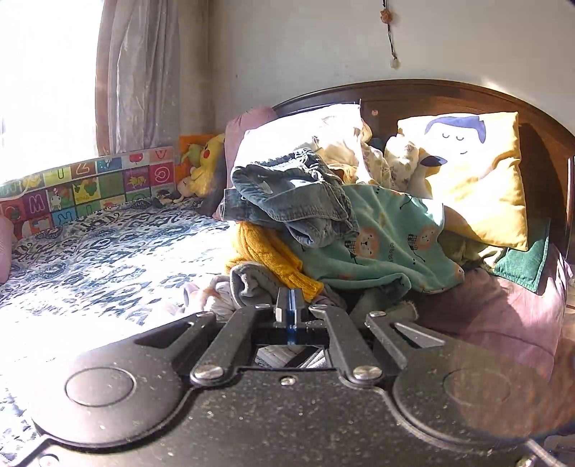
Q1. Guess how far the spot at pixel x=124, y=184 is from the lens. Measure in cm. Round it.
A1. approximately 141 cm

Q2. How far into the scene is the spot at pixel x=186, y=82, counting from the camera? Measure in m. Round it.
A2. approximately 1.53 m

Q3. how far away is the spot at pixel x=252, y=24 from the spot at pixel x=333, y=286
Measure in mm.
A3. approximately 1566 mm

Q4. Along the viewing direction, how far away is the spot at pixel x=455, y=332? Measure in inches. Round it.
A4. approximately 16 in

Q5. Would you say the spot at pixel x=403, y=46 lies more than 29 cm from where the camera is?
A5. yes

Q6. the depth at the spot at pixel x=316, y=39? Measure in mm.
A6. approximately 986 mm

